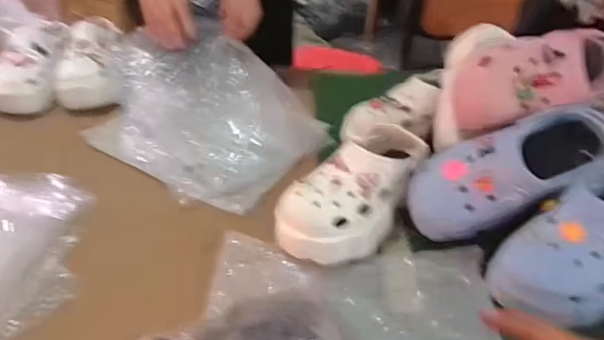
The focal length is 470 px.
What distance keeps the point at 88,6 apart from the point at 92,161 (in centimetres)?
171.9

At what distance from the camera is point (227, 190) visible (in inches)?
28.32

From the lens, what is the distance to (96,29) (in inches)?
36.70

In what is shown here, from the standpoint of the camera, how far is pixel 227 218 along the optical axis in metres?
0.67

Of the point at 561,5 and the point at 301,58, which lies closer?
the point at 561,5

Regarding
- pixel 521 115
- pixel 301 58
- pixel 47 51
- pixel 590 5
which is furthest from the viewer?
pixel 301 58

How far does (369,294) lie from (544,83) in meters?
0.35

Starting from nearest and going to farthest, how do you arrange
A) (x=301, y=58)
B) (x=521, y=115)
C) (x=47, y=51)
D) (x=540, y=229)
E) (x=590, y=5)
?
(x=540, y=229), (x=521, y=115), (x=47, y=51), (x=590, y=5), (x=301, y=58)

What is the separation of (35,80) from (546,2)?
1149mm

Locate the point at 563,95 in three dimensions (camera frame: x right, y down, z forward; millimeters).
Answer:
(337, -97, 618)

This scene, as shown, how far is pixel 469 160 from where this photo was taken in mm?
597

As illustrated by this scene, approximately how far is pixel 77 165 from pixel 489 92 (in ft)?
2.49

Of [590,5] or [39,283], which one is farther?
[590,5]

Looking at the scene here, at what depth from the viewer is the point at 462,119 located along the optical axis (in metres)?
0.64

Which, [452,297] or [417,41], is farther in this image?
[417,41]

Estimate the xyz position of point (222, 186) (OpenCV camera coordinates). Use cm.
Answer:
(-12.2, 2.5, 71.9)

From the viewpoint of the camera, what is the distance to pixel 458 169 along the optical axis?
60.4 cm

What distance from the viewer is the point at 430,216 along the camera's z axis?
61.7cm

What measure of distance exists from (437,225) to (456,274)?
0.06 meters

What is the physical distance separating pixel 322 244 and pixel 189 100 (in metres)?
0.41

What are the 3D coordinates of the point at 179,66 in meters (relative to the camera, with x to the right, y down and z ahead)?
(-0.221, -0.185, 0.843)

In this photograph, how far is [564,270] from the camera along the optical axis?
52.2 cm

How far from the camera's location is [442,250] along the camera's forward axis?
2.055ft
